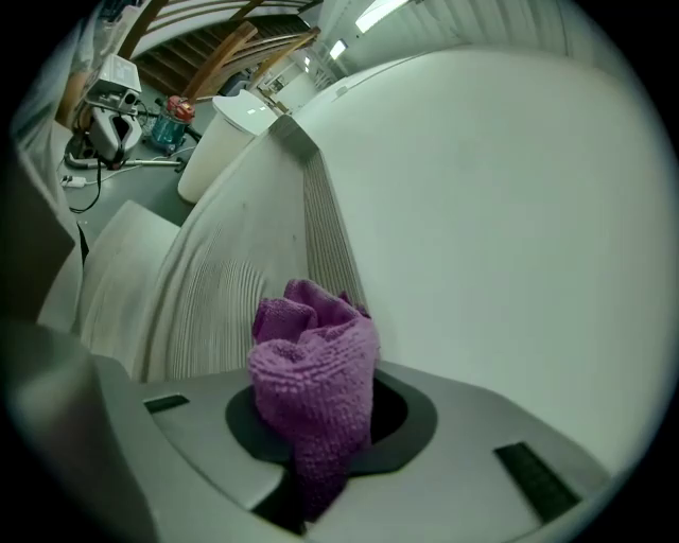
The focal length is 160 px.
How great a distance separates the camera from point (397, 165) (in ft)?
0.659

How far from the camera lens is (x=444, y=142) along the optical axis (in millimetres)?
167

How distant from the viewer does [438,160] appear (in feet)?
0.535

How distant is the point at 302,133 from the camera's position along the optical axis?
0.299 metres

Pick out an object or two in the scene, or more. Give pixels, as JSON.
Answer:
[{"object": "white wall", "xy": [510, 211]}, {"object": "purple cloth", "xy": [315, 365]}]

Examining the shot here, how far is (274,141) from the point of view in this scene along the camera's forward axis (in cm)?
27.5

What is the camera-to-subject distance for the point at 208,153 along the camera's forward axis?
705 millimetres

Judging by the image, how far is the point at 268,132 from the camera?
0.886 ft
